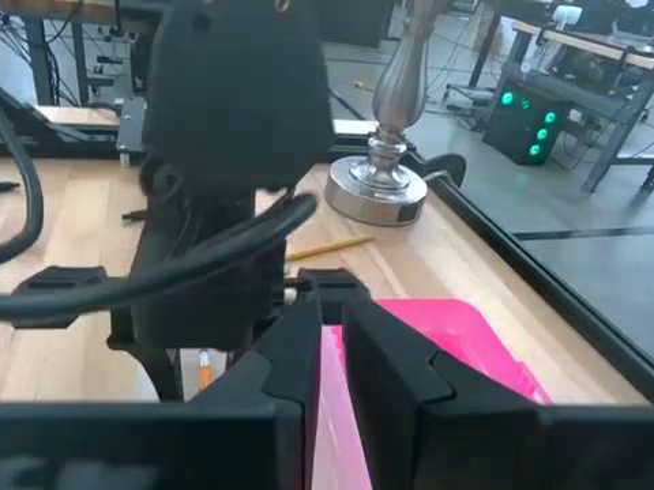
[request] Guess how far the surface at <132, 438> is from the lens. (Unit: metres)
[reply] 0.033
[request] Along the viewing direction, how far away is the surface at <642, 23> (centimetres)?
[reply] 316.4
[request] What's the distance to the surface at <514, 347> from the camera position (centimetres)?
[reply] 40.1
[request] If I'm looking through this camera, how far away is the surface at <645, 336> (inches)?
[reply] 76.6
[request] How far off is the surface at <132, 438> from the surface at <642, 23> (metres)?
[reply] 4.111
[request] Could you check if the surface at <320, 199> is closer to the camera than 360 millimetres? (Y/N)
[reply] N
